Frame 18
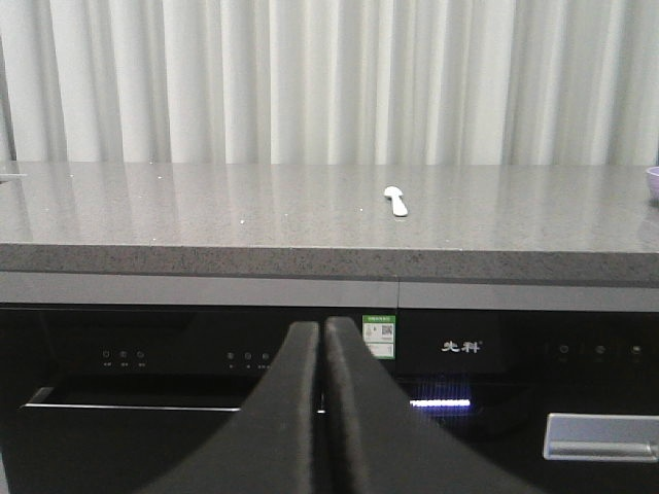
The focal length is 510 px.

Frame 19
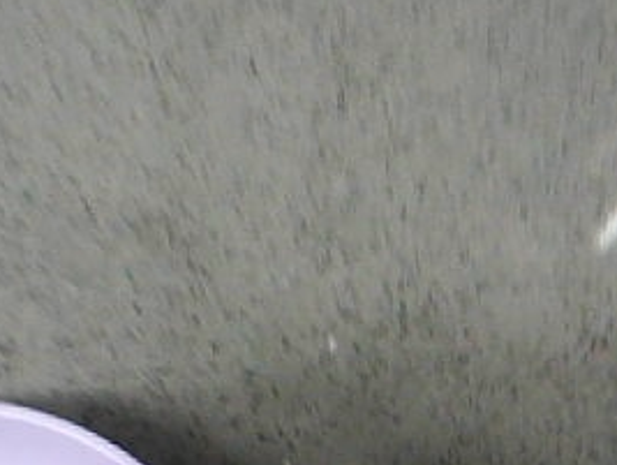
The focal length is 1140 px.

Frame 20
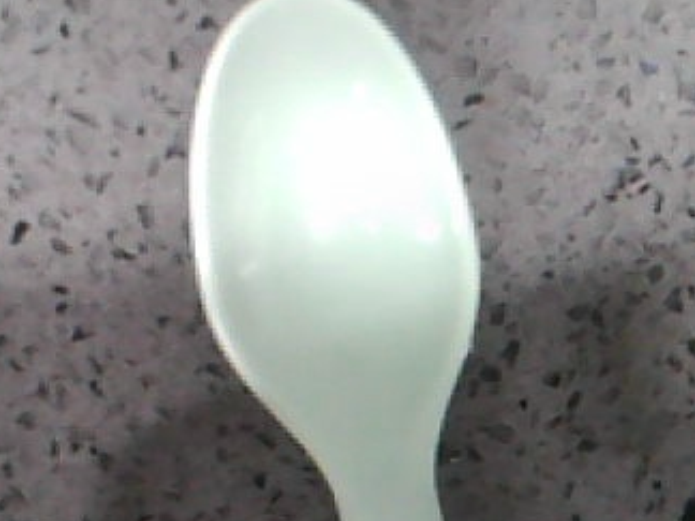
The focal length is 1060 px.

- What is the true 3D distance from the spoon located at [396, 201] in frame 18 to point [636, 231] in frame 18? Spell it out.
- Thirty-five centimetres.
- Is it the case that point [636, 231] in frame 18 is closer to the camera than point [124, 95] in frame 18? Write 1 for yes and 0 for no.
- 1
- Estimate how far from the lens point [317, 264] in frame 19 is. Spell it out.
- Thirty-three centimetres.
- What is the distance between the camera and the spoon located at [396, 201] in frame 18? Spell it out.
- Eighty-six centimetres.
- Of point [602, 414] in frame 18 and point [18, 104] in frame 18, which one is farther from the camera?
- Point [18, 104] in frame 18.
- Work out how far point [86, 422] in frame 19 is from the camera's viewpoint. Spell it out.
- Thirty centimetres.
